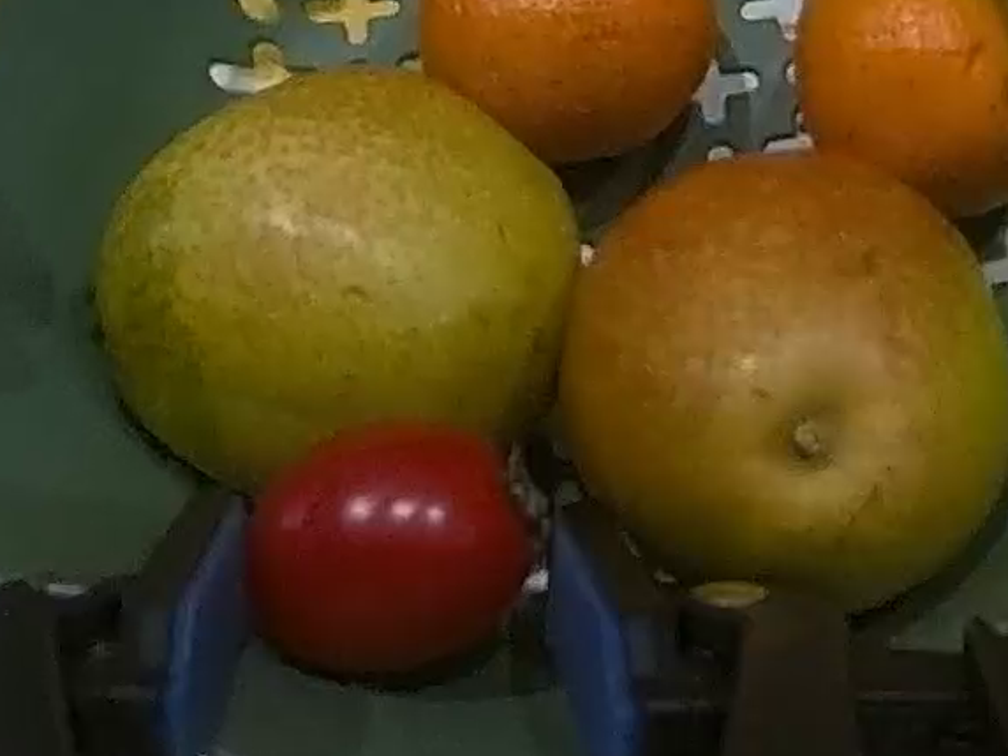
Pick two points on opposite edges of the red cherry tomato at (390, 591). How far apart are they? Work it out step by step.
True size ≈ 2.7 cm
Edge pixels: (390, 427), (390, 684)
Apparent size = 684 - 427 = 257 px
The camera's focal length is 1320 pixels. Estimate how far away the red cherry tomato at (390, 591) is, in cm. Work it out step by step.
Depth = focal length * true size / apparent size = 1320 * 2.7 / 257 = 13.9 cm
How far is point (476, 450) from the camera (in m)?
0.14
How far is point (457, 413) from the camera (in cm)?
17.3
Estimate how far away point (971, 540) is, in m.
0.14
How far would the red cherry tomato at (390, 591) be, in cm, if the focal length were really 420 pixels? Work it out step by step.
Depth = focal length * true size / apparent size = 420 * 2.7 / 257 = 4.4 cm
